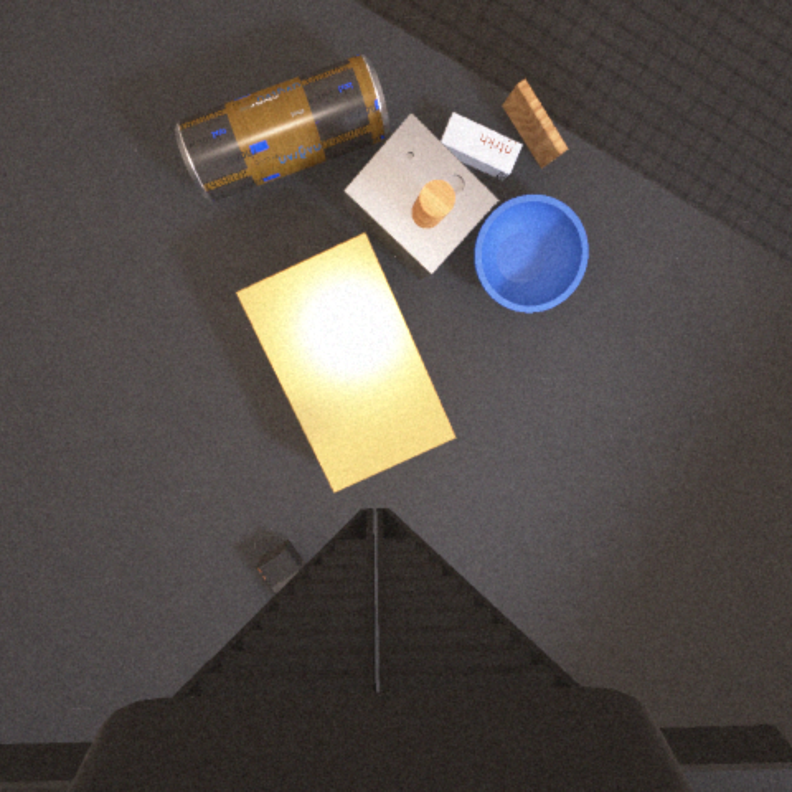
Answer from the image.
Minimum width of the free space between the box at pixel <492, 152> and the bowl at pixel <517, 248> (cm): 1.8
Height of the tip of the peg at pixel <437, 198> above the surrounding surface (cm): 4.3
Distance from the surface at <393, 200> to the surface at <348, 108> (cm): 6.4
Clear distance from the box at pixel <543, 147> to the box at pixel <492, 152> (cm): 1.0
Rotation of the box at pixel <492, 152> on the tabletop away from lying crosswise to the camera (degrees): 23
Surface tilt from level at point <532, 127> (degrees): 89
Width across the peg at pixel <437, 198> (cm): 2.0
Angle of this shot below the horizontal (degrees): 80
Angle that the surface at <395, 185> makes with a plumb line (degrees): 90
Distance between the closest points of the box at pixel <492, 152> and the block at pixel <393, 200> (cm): 1.3
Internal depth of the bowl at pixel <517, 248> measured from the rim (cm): 2.5
